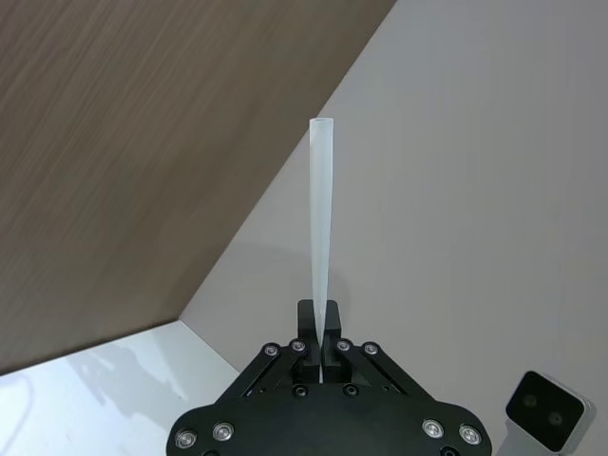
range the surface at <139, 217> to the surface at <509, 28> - 623 millimetres
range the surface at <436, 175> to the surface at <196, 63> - 421 millimetres
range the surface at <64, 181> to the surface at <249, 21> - 239 millimetres
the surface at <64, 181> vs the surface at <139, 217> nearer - The surface at <64, 181>
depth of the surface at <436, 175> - 618 millimetres
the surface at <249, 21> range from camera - 384 millimetres
